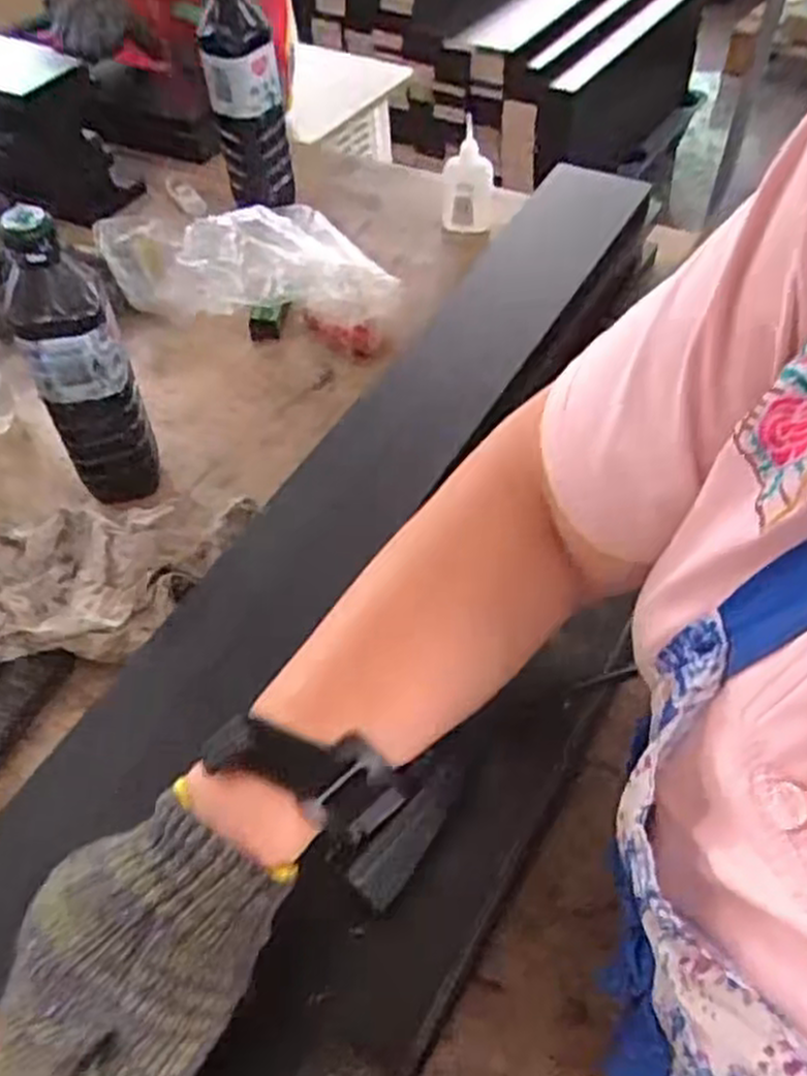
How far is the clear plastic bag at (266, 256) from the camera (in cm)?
74.5
